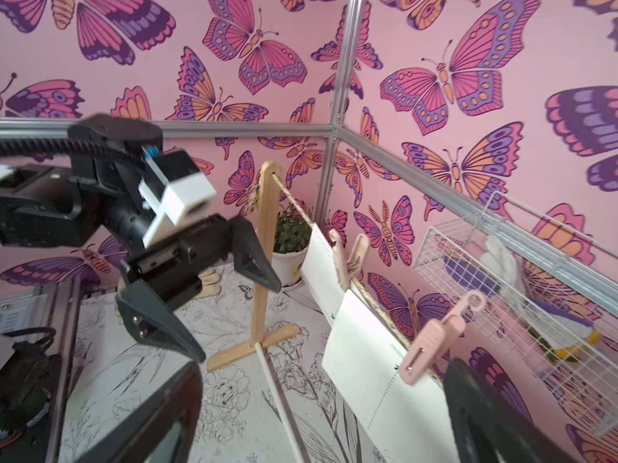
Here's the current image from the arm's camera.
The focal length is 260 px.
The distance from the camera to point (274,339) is 0.658 m.
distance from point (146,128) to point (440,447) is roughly 0.360 m
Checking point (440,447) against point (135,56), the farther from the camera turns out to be point (135,56).
